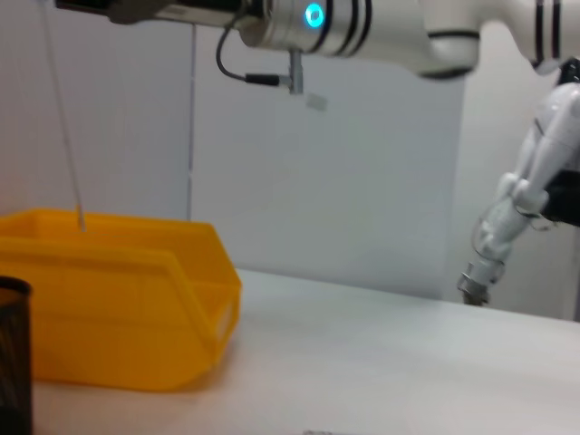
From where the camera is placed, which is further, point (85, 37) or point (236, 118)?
point (236, 118)

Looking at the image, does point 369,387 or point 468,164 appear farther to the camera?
point 468,164

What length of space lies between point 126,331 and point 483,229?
5.630ft

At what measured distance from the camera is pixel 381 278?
0.823 meters

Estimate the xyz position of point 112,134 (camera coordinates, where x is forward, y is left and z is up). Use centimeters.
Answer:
(68.5, 21.1, 10.5)

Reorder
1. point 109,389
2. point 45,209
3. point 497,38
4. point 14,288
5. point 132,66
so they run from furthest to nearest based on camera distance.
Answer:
point 497,38, point 132,66, point 45,209, point 109,389, point 14,288

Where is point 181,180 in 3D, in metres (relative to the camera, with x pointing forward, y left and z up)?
(0.865, 0.160, 0.061)

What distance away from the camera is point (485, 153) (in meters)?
2.402

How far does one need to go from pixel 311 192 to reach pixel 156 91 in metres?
0.264

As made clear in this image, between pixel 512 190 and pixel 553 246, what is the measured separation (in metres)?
0.589

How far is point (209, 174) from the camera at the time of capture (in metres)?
0.868

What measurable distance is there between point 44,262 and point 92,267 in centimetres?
3.8

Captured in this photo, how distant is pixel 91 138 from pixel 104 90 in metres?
0.061

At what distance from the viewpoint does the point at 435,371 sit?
0.542 metres

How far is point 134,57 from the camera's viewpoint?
70.9cm

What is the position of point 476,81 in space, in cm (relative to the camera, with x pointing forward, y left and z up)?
(237.0, -81.8, 59.1)

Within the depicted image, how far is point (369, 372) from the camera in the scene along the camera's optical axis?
1.733 ft

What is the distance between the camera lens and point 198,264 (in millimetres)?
557

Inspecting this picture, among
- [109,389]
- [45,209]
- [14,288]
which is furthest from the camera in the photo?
[45,209]

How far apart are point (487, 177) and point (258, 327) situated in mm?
2033

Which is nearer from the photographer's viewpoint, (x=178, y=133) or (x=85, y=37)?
(x=85, y=37)

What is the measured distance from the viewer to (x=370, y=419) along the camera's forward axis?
44.1 centimetres

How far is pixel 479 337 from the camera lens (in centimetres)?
64.4
